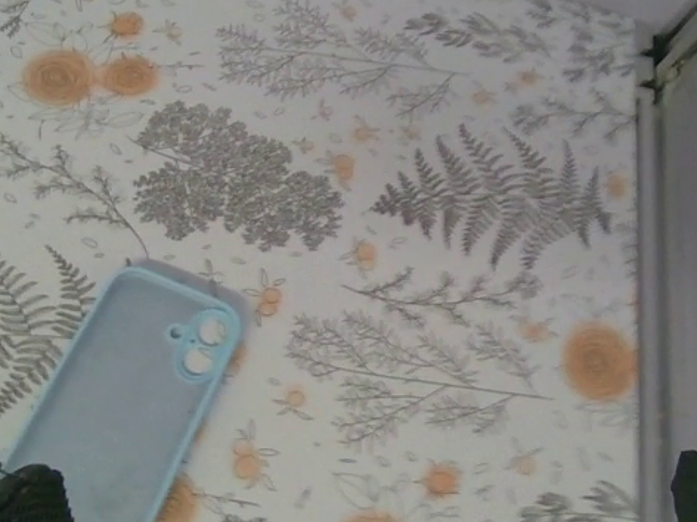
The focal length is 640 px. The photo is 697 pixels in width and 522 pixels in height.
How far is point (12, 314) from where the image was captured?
33.1cm

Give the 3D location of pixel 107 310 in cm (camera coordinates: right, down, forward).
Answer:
(-12.8, 2.6, 33.9)

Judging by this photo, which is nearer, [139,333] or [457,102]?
[139,333]

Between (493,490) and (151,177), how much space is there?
0.851 ft

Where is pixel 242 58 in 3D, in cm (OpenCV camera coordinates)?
(-6.7, -12.9, 40.8)

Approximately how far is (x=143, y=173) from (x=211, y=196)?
4.1 centimetres

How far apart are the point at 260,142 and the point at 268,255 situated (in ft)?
0.242

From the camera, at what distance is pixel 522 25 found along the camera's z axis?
45.3 centimetres

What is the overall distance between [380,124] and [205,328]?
0.553 ft

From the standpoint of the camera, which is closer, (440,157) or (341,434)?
(341,434)

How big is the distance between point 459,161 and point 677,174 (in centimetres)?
15.5

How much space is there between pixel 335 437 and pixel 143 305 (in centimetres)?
12.4

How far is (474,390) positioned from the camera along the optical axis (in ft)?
1.160

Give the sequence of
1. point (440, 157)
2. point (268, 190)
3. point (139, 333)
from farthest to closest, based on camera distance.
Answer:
point (440, 157)
point (268, 190)
point (139, 333)

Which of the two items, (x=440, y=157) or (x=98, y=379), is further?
(x=440, y=157)

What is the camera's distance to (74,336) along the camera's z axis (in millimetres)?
324

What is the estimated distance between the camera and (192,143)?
38.1 cm

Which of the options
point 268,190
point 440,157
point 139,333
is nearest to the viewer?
point 139,333

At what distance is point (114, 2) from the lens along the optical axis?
0.407 meters

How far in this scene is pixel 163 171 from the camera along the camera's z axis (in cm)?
37.2

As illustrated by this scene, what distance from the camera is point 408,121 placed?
410 millimetres

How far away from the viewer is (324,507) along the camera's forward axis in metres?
0.320

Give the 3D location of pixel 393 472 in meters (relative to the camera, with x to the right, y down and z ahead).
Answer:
(0.024, 0.111, 0.331)
